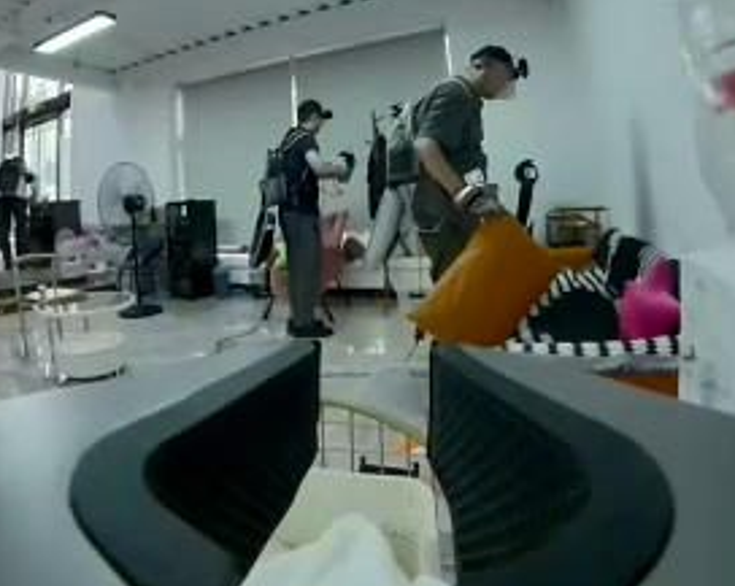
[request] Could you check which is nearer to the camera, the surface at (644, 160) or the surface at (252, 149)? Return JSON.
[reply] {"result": "surface at (644, 160)"}
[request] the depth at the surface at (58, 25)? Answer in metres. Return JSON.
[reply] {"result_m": 2.87}
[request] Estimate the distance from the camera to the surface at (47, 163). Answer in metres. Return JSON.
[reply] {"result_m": 4.82}
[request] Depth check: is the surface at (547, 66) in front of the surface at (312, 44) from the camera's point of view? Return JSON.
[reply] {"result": true}
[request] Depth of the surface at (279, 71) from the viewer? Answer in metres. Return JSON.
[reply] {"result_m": 3.85}
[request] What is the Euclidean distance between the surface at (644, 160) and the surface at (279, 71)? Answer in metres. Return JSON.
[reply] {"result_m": 3.67}
